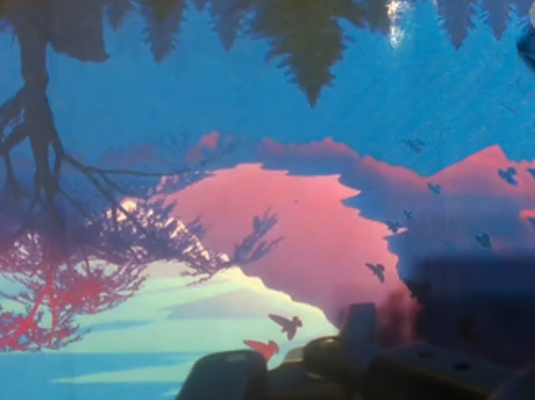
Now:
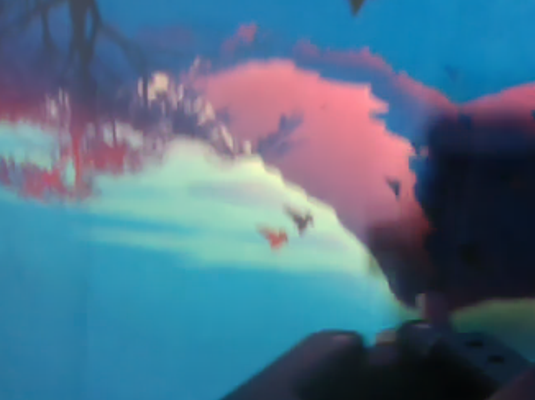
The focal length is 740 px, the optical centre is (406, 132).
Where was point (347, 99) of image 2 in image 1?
[317, 190]
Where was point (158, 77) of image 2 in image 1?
[126, 201]
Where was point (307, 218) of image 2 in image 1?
[295, 322]
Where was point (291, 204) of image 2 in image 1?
[276, 309]
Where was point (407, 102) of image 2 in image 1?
[377, 183]
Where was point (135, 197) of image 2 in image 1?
[114, 328]
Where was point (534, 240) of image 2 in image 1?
[526, 300]
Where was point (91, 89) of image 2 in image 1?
[58, 223]
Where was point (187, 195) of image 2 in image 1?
[169, 316]
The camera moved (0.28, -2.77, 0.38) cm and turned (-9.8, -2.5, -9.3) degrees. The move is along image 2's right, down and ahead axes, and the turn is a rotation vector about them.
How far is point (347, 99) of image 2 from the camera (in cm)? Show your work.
Same point in image 1: (317, 190)
Lens distortion: small
With the camera's turn undone = (317, 190) rotated by (9.8, 2.5, 9.3) degrees = (351, 51)
Shift in y = 51 - 99 = -48 px
Pixels from centre = 51 - 132 = -81 px
Depth = (focal length * move down - pixels from centre * move ahead) / shift = (740 * (-2.77) - (-81) * 0.38) / (-48) = (-2049.8 - (-30.78)) / (-48) = -2019.02 / (-48) = 42.1 cm
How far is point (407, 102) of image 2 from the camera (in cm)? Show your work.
Same point in image 1: (377, 183)
Lens distortion: small
With the camera's turn undone = (377, 183) rotated by (9.8, 2.5, 9.3) degrees = (412, 54)
Shift in y = 54 - 102 = -48 px
Pixels from centre = 54 - 132 = -78 px
Depth = (focal length * move down - pixels from centre * move ahead) / shift = (740 * (-2.77) - (-78) * 0.38) / (-48) = (-2049.8 - (-29.64)) / (-48) = -2020.16 / (-48) = 42.1 cm
